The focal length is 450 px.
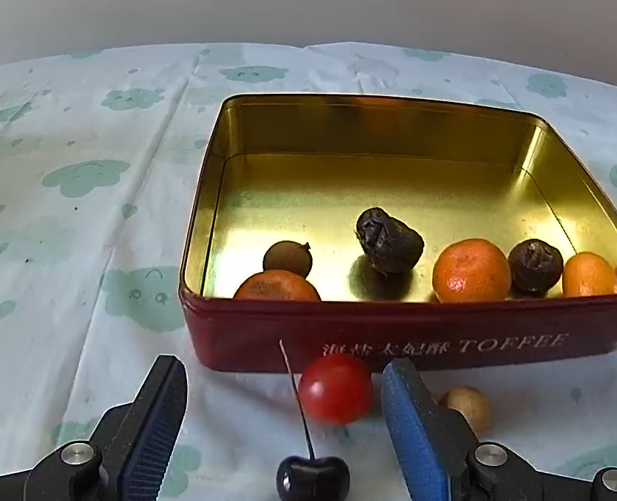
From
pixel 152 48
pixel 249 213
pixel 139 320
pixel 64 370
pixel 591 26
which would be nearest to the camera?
pixel 64 370

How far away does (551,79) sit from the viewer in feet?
1.558

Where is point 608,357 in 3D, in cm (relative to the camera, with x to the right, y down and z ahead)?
(17.0, 6.0, 20.9)

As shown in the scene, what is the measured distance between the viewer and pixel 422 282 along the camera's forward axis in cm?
24.5

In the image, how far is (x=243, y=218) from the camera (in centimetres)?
27.5

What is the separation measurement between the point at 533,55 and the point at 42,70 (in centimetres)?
70.1

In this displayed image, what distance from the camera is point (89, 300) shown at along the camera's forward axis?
0.730ft

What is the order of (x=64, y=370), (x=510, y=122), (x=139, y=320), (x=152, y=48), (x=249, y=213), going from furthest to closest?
(x=152, y=48)
(x=510, y=122)
(x=249, y=213)
(x=139, y=320)
(x=64, y=370)

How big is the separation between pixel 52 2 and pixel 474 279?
2.315ft

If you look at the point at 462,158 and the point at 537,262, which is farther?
the point at 462,158

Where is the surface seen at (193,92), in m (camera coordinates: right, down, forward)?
(-0.108, -0.149, 0.398)

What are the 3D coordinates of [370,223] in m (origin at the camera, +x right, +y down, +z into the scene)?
(0.032, -0.014, 0.232)

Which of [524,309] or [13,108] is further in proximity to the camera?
[13,108]

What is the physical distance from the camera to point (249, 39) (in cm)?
60.4

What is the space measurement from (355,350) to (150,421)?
116 millimetres

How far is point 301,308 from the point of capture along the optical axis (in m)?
0.170

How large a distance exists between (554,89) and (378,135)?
308 mm

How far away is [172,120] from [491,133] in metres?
0.258

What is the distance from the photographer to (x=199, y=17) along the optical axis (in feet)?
1.899

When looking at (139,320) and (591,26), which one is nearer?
(139,320)

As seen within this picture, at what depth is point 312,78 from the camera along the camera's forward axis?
426 mm

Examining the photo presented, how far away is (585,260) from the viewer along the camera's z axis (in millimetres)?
218

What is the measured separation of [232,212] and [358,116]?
111mm
